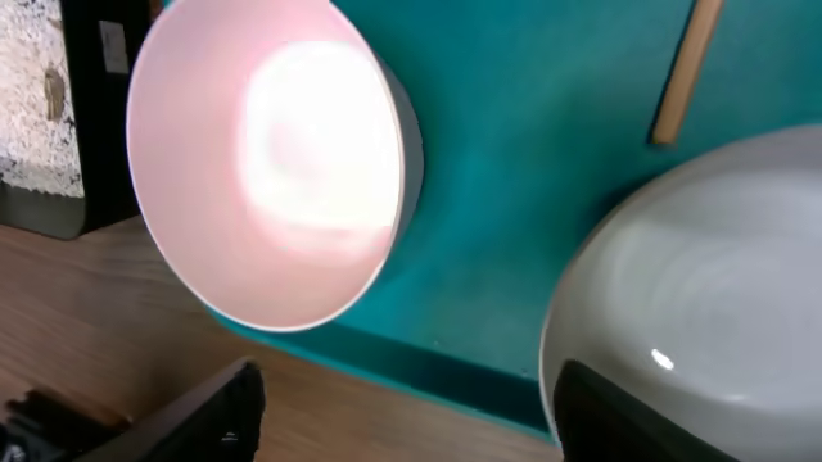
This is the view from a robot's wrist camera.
In camera coordinates, the pink bowl @ [269, 167] has a depth of 0.195 m.
In the wrist camera view, aligning the jaws with the pink bowl @ [269, 167] takes a move of 0.065 m left and 0.016 m up.
The lateral correction needed for the grey bowl @ [695, 295] is to the right.
